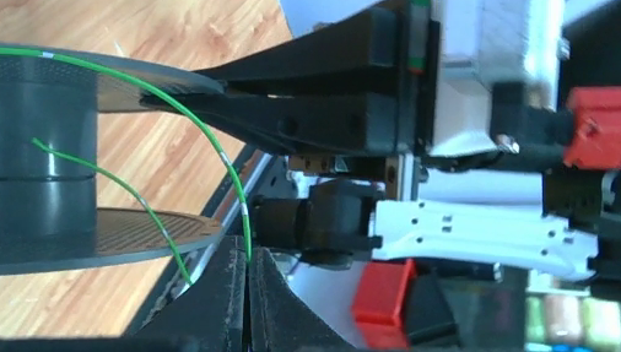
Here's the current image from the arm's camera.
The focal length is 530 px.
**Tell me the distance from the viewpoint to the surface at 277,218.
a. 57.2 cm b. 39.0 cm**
a

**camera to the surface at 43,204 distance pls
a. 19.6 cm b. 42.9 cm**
a

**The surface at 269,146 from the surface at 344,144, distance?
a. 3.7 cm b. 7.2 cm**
b

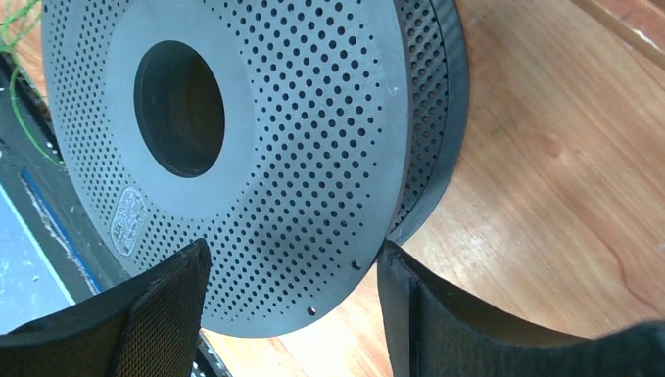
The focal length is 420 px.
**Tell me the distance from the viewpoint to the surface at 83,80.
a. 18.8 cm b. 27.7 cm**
a

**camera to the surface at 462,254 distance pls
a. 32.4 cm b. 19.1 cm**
b

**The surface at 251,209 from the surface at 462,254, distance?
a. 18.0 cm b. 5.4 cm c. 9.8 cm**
c

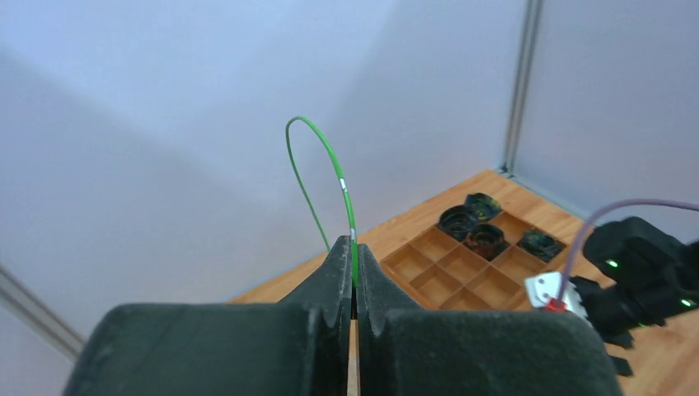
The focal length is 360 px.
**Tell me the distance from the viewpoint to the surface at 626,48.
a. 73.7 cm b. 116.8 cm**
a

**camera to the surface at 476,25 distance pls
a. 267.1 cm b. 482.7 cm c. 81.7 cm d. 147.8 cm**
c

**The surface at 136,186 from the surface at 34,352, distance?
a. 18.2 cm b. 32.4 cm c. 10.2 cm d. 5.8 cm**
b

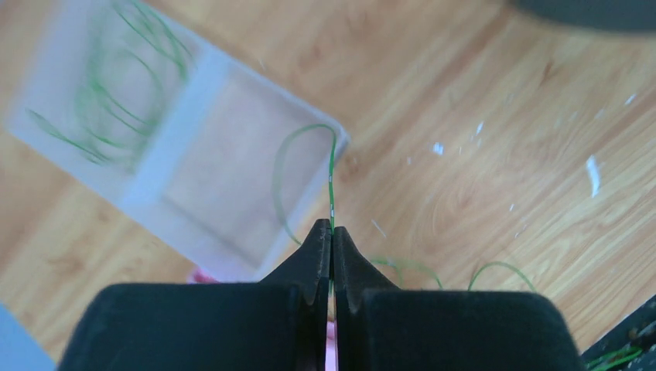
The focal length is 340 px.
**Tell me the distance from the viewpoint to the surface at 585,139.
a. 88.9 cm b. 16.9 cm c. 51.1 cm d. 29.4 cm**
d

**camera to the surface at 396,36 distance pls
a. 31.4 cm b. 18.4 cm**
a

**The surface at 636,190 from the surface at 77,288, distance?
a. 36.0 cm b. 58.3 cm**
b

